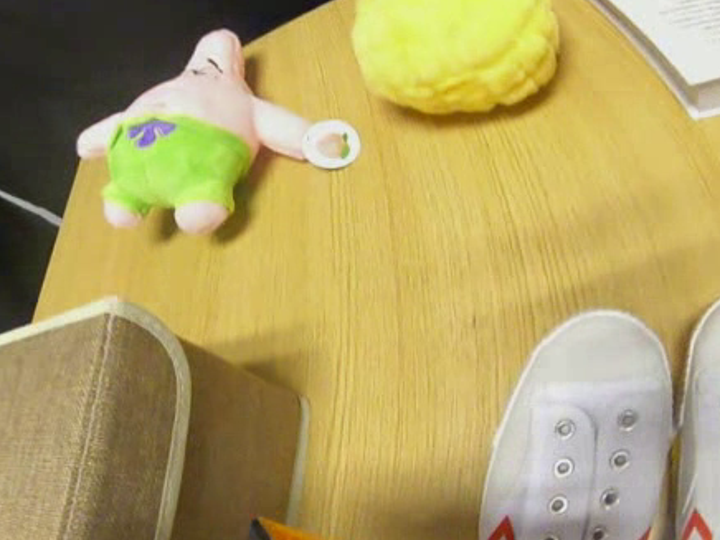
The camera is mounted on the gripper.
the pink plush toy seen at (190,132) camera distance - 47.1 centimetres
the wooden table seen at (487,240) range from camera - 37.5 centimetres
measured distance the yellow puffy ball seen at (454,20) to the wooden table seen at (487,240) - 17.6 centimetres
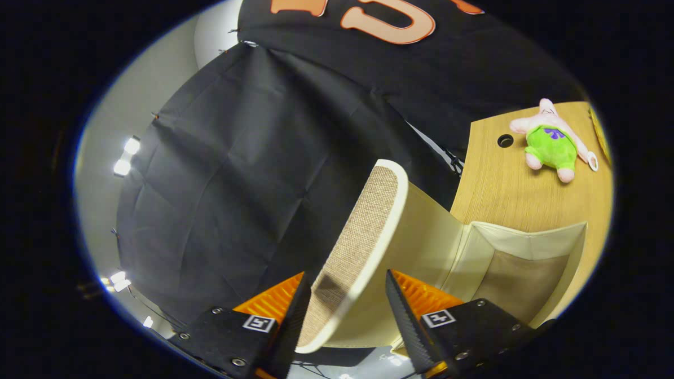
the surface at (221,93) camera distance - 69.0 centimetres
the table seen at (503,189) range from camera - 33.4 centimetres
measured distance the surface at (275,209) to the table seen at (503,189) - 78.4 centimetres
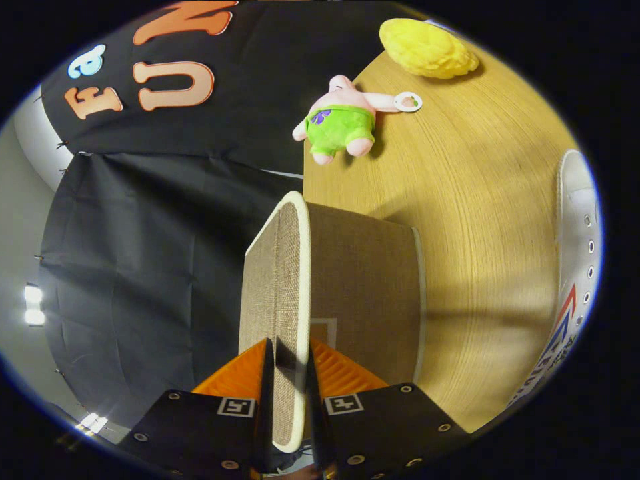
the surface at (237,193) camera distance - 93.7 centimetres
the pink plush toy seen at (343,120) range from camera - 34.3 centimetres
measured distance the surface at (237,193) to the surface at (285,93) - 55.9 centimetres
